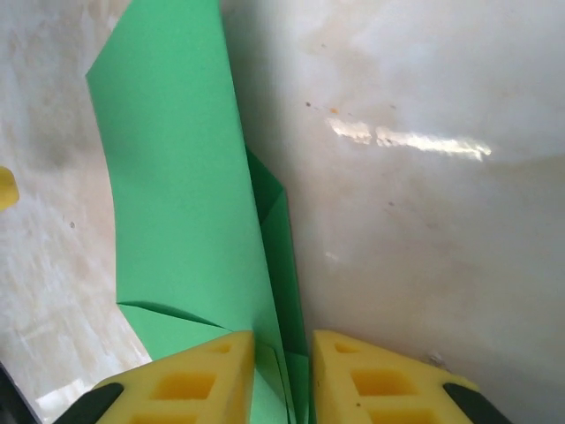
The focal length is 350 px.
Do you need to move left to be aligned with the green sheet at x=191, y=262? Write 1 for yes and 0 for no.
1

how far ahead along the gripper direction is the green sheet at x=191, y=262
0.031 m.

